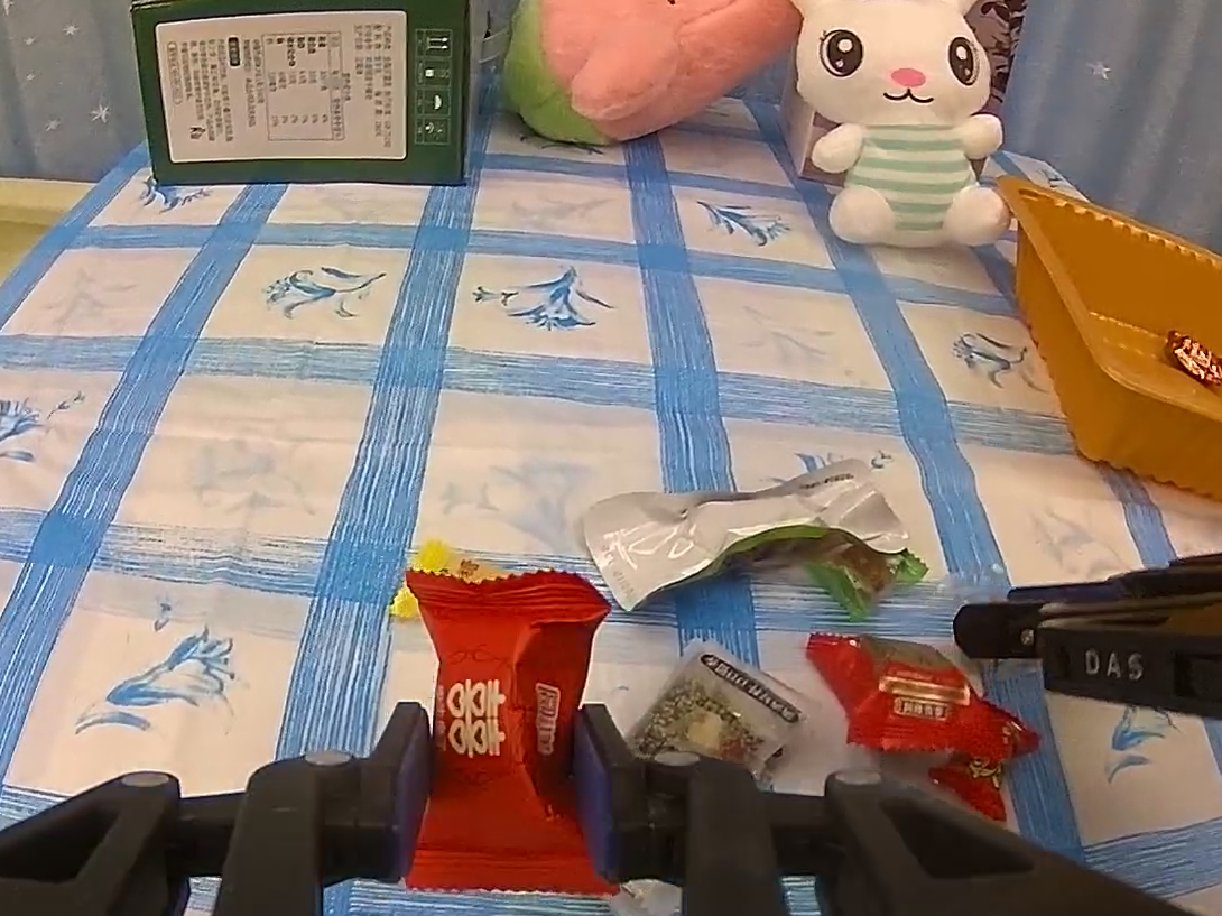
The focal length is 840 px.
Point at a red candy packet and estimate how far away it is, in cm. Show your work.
Position in the image: (512, 641)
Endpoints: (510, 576), (510, 889)
Size in pixels = 889 - 576 = 313 px
True size ≈ 5.7 cm
Depth = focal length · true size / size in pixels = 840 · 5.7 / 313 = 15.3 cm
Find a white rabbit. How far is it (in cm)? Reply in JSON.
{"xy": [899, 70], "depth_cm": 38.9}
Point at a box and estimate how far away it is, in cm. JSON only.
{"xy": [301, 59], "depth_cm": 42.1}
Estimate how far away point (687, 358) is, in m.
0.372
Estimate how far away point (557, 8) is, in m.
0.476
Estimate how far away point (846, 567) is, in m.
0.279
